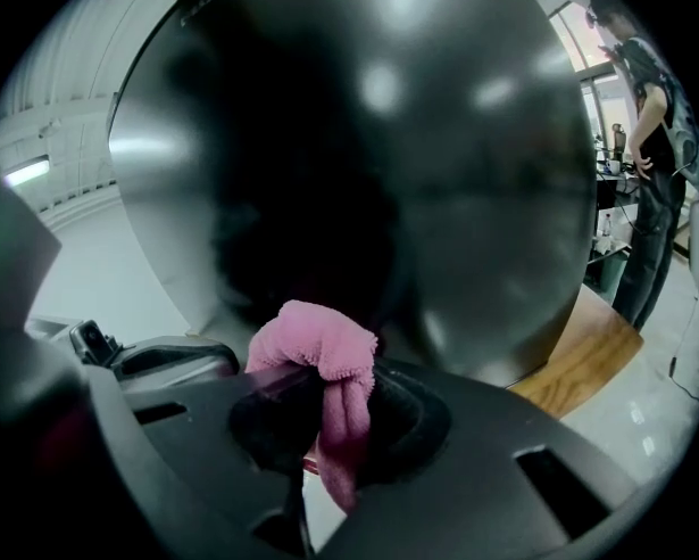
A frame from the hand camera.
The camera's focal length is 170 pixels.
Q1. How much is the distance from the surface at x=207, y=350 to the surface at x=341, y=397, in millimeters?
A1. 88

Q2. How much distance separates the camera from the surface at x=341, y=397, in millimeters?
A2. 84

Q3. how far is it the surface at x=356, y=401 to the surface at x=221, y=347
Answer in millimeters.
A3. 91

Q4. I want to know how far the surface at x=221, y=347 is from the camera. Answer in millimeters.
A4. 93

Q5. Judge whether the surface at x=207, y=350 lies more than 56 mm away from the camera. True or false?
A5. True

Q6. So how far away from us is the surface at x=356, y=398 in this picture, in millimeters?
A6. 82

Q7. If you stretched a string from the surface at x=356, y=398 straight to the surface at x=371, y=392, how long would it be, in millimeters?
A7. 9

